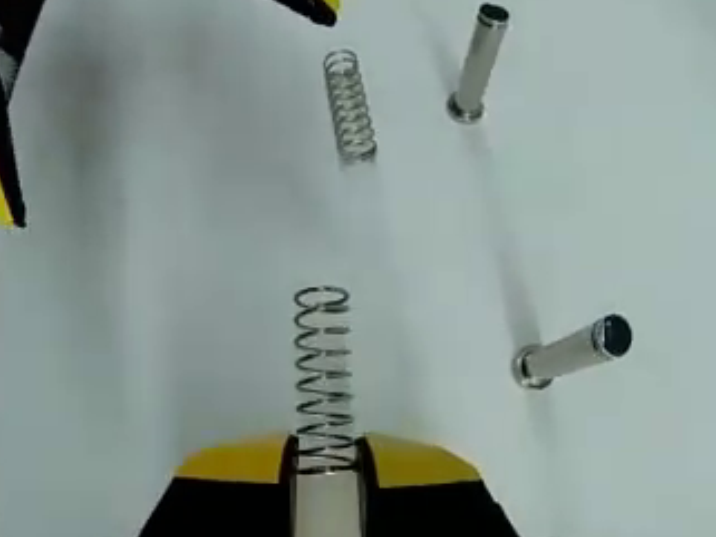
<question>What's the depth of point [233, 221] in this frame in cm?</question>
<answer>18.5 centimeters</answer>
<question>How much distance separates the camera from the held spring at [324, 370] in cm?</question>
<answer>16.4 centimeters</answer>
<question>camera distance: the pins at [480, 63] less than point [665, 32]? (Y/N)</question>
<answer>Y</answer>
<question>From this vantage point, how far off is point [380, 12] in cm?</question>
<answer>24.0 centimeters</answer>
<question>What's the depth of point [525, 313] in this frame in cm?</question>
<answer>17.7 centimeters</answer>
